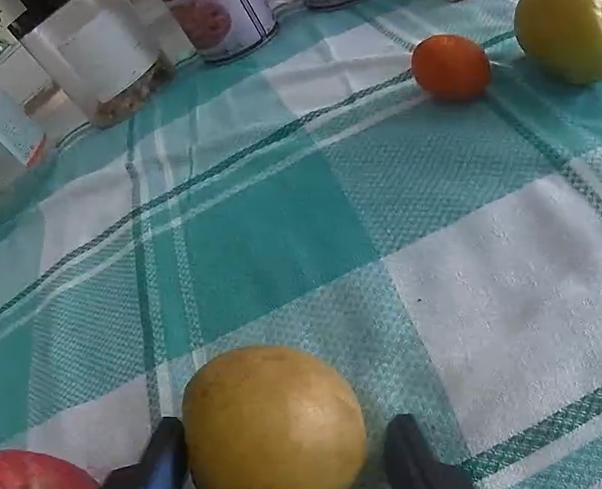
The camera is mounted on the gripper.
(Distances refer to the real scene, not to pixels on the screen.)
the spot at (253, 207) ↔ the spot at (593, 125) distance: 14.9 cm.
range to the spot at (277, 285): 16.6 cm.
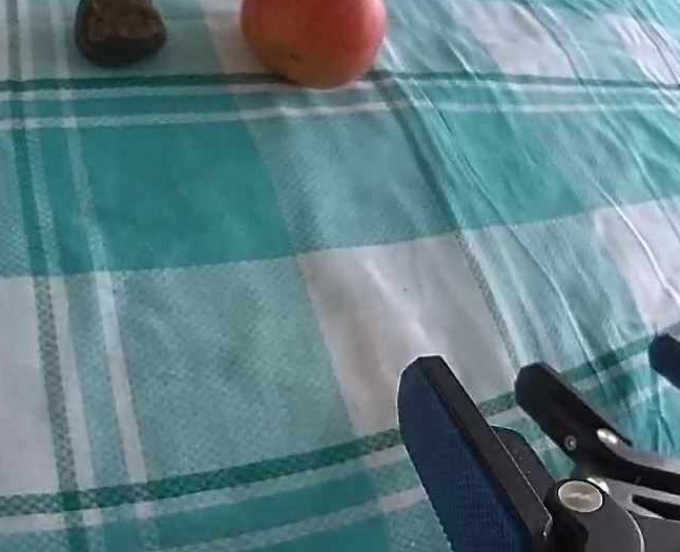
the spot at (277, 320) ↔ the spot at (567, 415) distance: 10.9 cm.
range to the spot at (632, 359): 29.4 cm.
